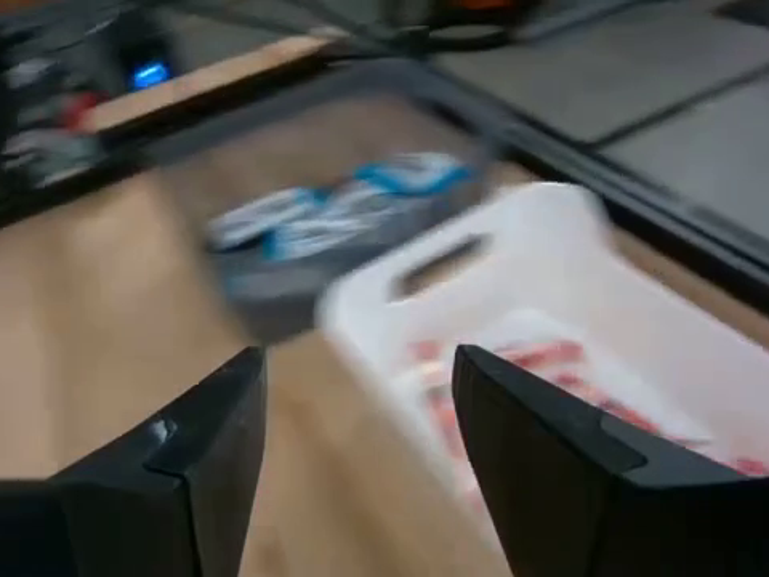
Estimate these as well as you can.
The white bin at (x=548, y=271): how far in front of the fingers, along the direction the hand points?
I'd say 159 millimeters.
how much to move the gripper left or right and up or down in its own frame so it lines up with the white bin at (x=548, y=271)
Go 106 millimeters to the right and 32 millimeters down.
